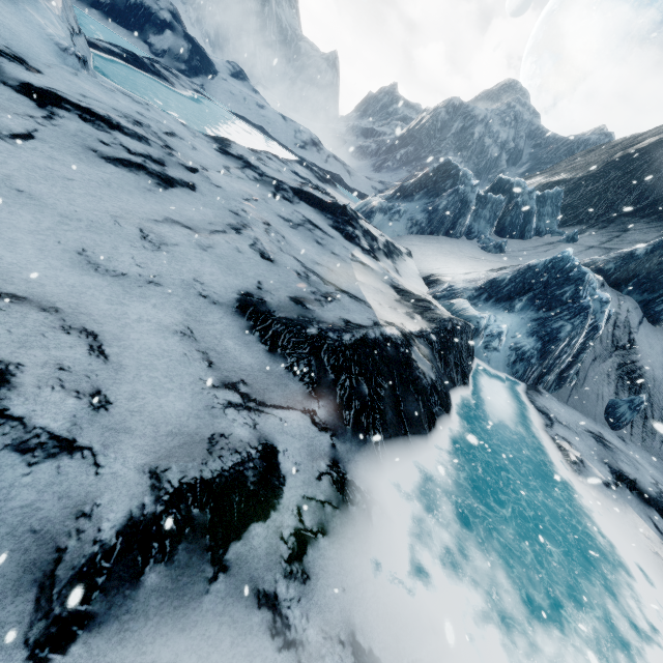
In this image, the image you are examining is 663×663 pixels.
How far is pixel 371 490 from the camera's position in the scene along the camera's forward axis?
546cm

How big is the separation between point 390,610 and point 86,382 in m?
4.61

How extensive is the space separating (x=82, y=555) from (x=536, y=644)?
654cm

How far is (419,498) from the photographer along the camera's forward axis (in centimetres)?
617

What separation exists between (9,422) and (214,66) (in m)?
51.8

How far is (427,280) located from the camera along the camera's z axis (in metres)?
20.2

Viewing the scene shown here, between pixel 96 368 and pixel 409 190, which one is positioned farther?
pixel 409 190

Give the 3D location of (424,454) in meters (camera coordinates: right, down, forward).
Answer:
(1.99, 2.63, 7.10)

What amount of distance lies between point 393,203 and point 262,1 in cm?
8509

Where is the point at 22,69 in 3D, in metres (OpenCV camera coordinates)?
(-8.87, -7.50, 9.51)

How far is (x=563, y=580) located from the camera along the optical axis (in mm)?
6734

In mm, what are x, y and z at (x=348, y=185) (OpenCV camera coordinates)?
(2141, -18235, 41531)

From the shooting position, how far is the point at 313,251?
13.0 m

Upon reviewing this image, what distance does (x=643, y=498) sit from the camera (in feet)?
37.3

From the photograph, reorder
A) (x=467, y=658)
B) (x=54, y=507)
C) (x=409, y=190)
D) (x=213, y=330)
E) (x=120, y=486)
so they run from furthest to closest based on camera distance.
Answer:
(x=409, y=190), (x=213, y=330), (x=467, y=658), (x=120, y=486), (x=54, y=507)

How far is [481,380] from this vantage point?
1352 centimetres

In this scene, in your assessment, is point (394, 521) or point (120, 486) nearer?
point (120, 486)

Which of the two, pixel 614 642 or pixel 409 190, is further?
pixel 409 190

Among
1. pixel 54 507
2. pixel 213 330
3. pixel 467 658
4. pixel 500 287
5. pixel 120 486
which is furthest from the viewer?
pixel 500 287

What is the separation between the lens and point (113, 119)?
33.2 ft

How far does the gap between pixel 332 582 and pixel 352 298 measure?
7.14m

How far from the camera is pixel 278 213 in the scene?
13719 millimetres

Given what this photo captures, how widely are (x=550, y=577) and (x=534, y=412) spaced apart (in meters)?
7.85
